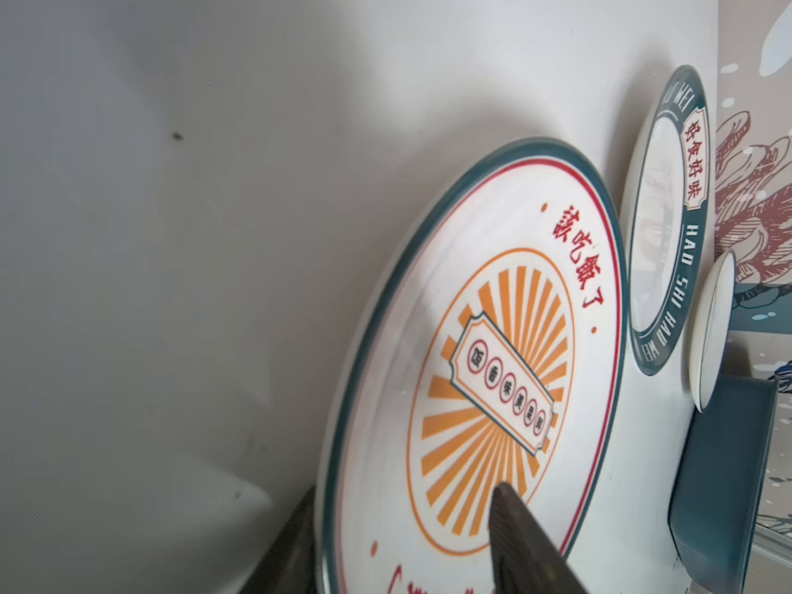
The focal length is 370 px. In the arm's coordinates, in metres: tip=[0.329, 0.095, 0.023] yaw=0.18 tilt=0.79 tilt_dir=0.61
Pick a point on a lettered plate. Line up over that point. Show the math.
Lettered plate: pixel (479, 393)
Spot straight below the gripper: (380, 485)
Gap right in the picture ≈ 0.046 m
Gap up in the picture ≈ 0.012 m
Picture right, in the arm's axes = (cos(yaw), sin(yaw)) = (cos(0.18), sin(0.18)) = (0.984, 0.179)
Picture up, in the arm's axes = (-sin(yaw), cos(yaw)) = (-0.179, 0.984)
Move = gap right * picture right + gap up * picture up = 0.046 * (0.984, 0.179) + 0.012 * (-0.179, 0.984) = (0.043, 0.020) m
Target = tip + move = (0.329, 0.095) + (0.043, 0.020) = (0.372, 0.115) m
Distance to move = sqrt(0.043^2 + 0.020^2) = 0.047 m
Lined up before the move (within 0.02 m)? 0.047 >= 0.02, so no
